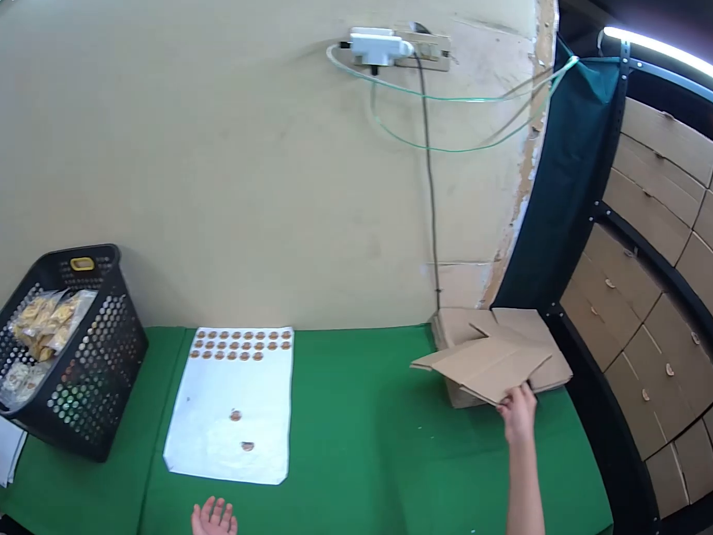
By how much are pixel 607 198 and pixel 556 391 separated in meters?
0.571

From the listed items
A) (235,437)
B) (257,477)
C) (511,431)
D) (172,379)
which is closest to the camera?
(511,431)

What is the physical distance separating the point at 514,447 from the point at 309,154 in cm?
67.0

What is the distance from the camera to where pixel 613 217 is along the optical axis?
0.693 m

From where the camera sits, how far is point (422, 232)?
78.2 cm

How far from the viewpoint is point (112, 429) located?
551 mm

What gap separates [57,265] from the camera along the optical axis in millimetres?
687

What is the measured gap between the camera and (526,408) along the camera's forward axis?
44.4 cm

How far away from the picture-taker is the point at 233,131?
60.3 centimetres

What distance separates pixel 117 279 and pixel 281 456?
0.613m

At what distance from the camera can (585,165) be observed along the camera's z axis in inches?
26.21

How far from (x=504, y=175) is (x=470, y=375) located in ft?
1.562

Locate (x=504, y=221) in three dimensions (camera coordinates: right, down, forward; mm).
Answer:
(408, -124, 798)

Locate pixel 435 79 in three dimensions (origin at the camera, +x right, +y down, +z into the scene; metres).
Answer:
(0.170, -0.377, 0.547)

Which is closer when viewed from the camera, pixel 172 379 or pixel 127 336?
pixel 127 336

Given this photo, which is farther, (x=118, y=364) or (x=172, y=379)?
(x=172, y=379)

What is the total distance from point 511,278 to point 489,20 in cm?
73.7

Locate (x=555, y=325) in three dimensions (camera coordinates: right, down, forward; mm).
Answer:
(676, 186, 903)

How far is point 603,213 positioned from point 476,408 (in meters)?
0.663

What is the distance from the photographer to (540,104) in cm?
59.2

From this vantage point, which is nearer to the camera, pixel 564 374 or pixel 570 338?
pixel 564 374

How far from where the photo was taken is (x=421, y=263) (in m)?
0.850

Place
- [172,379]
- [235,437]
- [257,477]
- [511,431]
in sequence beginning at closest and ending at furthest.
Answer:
1. [511,431]
2. [257,477]
3. [235,437]
4. [172,379]
